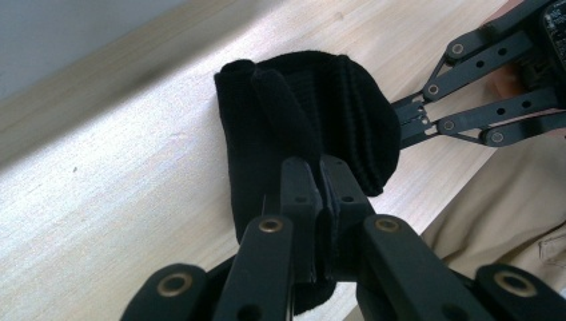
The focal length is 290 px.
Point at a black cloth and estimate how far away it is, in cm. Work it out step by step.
Location: (338, 109)
Edge pixels: (228, 151), (400, 127)
Apparent size = √((400 - 228)² + (151 - 127)²) = 174 px
True size ≈ 8.6 cm
Distance = focal length · true size / apparent size = 290 · 8.6 / 174 = 14.3 cm
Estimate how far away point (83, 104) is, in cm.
13.8
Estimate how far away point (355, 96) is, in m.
0.140
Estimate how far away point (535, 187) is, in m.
0.326
